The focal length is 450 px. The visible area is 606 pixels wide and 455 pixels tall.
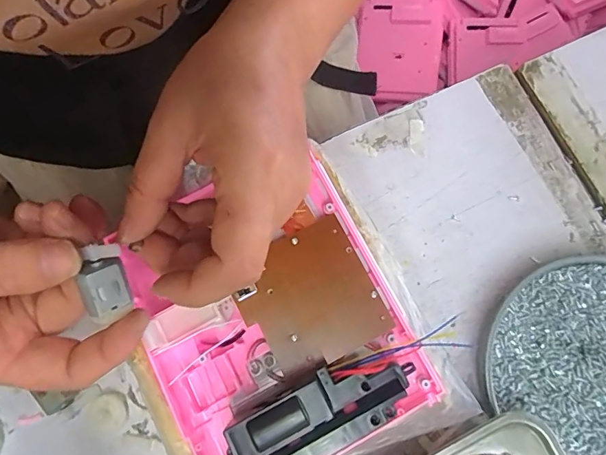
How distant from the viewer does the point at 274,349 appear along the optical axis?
0.827 ft

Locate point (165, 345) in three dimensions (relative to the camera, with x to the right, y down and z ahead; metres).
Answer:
(-0.075, 0.064, 0.249)

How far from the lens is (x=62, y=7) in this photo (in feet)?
0.63

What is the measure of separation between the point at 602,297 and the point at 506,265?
0.182 feet

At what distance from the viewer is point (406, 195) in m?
0.30

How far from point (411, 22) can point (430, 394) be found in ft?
1.97

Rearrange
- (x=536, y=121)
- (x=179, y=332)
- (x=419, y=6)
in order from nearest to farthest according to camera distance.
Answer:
1. (x=179, y=332)
2. (x=536, y=121)
3. (x=419, y=6)

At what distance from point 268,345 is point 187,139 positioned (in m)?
0.12

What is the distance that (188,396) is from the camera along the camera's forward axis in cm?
25.1

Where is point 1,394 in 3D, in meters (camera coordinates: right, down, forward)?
(-0.189, 0.103, 0.287)

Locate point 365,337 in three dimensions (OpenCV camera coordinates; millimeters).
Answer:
(35, 60, 253)

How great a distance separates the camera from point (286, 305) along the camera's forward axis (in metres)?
0.26

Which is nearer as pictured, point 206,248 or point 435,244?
point 206,248

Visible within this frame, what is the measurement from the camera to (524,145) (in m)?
0.31

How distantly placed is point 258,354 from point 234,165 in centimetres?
13.1

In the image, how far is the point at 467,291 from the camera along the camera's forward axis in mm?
296

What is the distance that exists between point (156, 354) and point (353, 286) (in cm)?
11.5

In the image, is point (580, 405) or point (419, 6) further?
point (419, 6)

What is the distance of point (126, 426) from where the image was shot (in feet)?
0.92

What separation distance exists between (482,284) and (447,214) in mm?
51

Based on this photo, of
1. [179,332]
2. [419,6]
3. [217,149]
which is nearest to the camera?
[217,149]

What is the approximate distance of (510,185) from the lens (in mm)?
308
